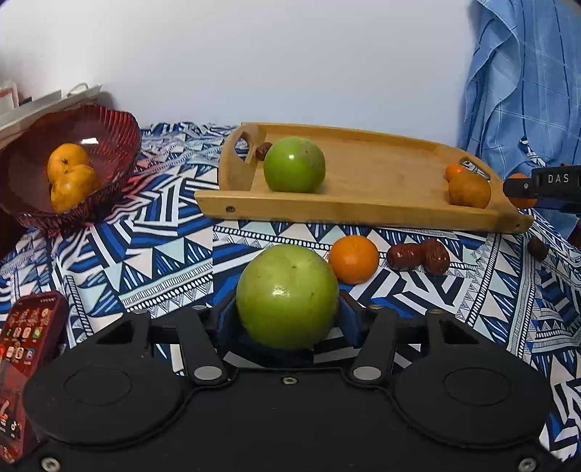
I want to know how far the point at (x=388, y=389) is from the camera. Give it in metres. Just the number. 0.055
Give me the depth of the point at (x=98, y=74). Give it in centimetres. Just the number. 44.4
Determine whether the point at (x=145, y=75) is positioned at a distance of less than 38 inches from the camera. yes
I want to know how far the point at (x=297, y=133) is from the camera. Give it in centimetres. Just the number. 42.2
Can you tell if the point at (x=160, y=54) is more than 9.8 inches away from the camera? yes
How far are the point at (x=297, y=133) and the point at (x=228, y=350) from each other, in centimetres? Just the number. 36.5
